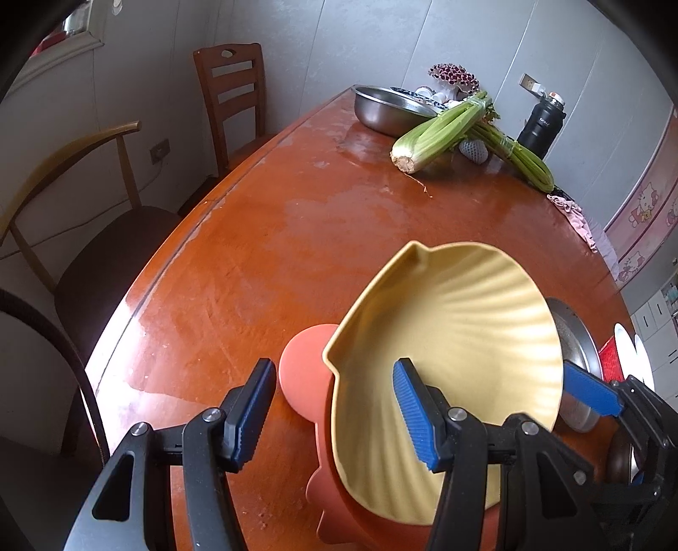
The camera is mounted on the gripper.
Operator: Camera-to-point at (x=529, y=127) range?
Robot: 475 mm
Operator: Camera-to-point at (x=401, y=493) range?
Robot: 86 mm
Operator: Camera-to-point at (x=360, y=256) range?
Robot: 197 mm
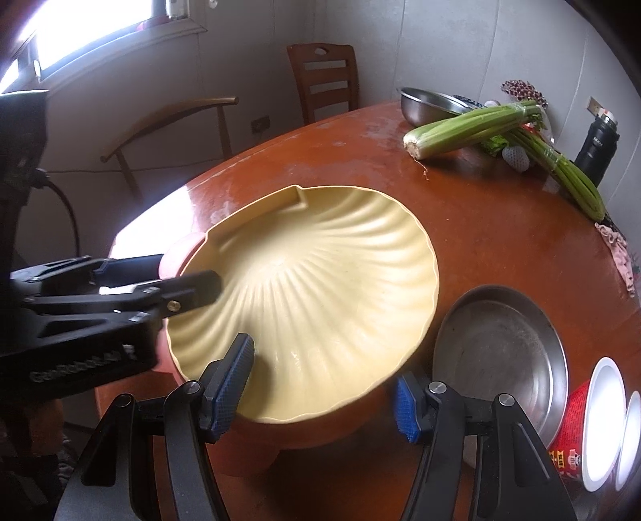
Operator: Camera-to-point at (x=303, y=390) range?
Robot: 100 mm
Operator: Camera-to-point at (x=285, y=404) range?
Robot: 94 mm
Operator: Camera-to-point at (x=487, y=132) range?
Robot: 272 mm
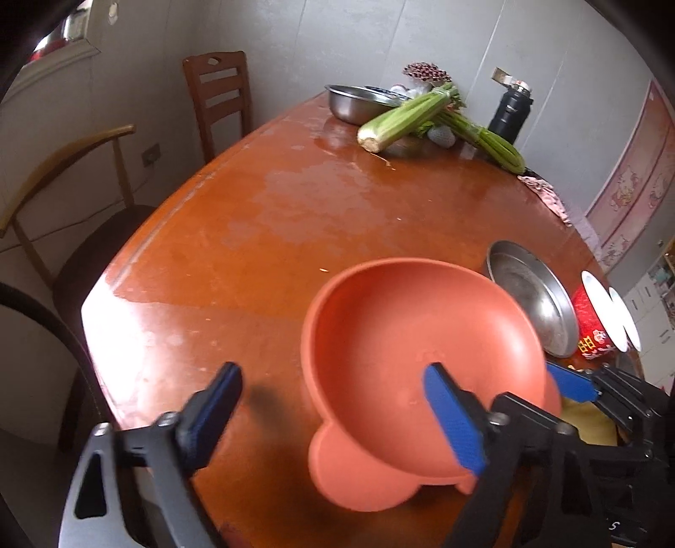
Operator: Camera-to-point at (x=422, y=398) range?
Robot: 130 mm
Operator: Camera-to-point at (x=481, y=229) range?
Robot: 277 mm
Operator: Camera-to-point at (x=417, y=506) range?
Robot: 96 mm
